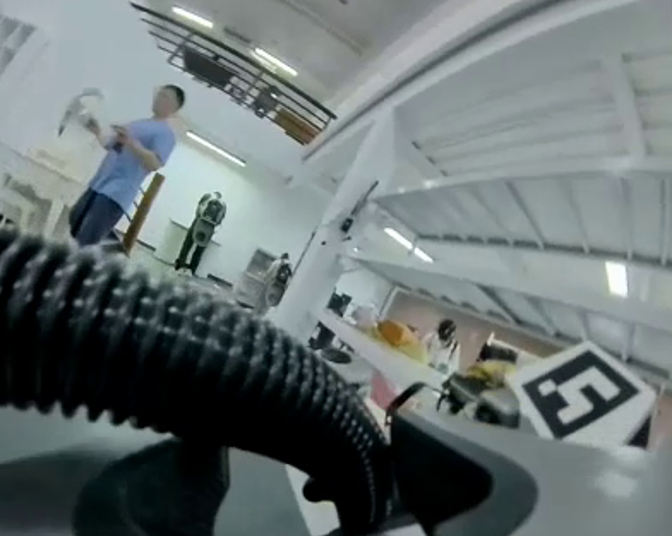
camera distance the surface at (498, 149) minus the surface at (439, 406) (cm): 140
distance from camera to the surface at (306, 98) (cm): 410
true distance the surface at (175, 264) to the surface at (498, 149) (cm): 480
